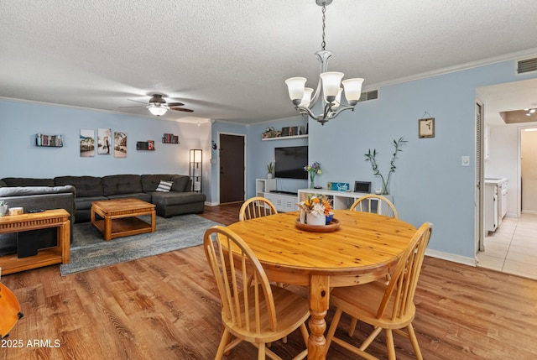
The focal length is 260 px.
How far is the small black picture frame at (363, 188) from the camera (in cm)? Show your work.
Opposite edges: (354, 187), (371, 187)
Real size ≈ 26.4 cm
Size in pixels = 371 - 354 = 17 px
Distance = focal length × real size / size in pixels = 260 × 26.4 / 17 = 403.8 cm
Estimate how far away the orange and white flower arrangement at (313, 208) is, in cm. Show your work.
Opposite edges: (298, 207), (331, 207)
Real size ≈ 23.2 cm
Size in pixels = 331 - 298 = 33 px
Distance = focal length × real size / size in pixels = 260 × 23.2 / 33 = 182.8 cm
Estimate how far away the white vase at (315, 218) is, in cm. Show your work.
Opposite edges: (305, 218), (325, 220)
Real size ≈ 13.8 cm
Size in pixels = √((325 - 305)² + (220 - 218)²) = 20 px
Distance = focal length × real size / size in pixels = 260 × 13.8 / 20 = 179.4 cm
